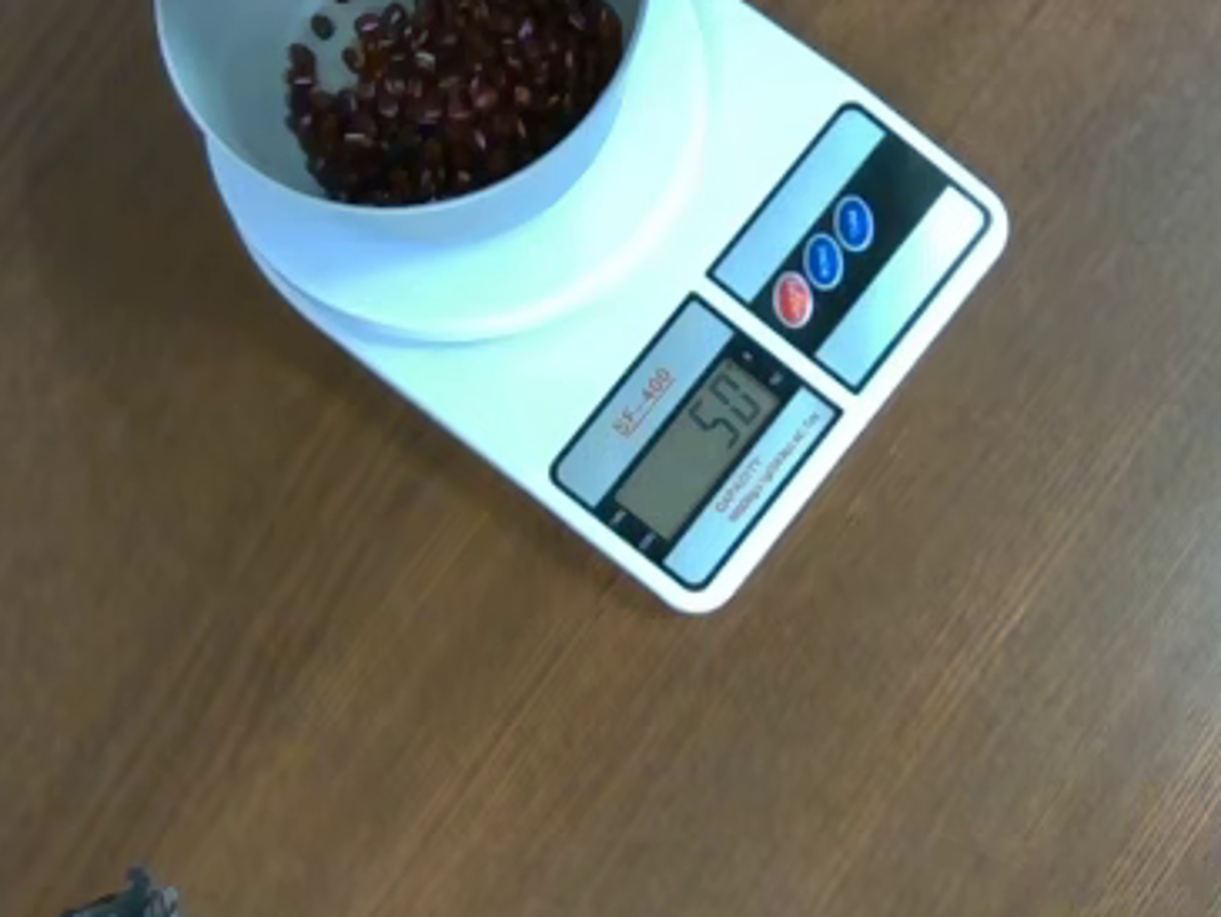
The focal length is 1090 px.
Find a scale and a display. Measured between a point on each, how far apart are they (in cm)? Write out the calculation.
Scale: at (660, 346), depth ≈ 31.1 cm
Display: at (720, 423), depth ≈ 31.2 cm
Difference in the image plane ≈ 2.8 cm
Depth difference = 31.2 - 31.1 = 0.1 cm
Distance = √(difference in the image plane² + depth difference²) = √(2.8² + 0.1²) = 2.8 cm
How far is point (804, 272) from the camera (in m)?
0.315
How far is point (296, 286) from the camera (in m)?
0.302
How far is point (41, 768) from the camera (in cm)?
33.0
